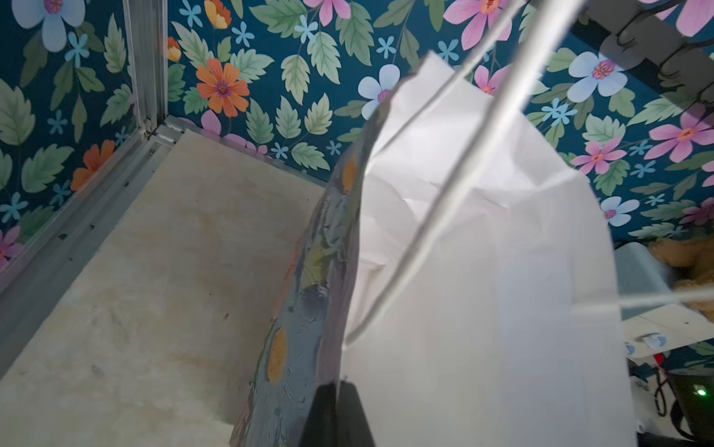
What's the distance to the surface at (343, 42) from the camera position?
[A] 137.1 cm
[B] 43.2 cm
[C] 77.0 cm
B
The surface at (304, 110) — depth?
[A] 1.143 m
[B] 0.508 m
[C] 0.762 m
B
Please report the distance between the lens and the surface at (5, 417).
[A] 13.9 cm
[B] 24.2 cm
B
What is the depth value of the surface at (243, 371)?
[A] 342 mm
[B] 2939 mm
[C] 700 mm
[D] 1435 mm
A
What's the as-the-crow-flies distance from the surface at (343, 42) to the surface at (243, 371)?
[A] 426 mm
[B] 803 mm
A
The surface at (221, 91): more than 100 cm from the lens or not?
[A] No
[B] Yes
A
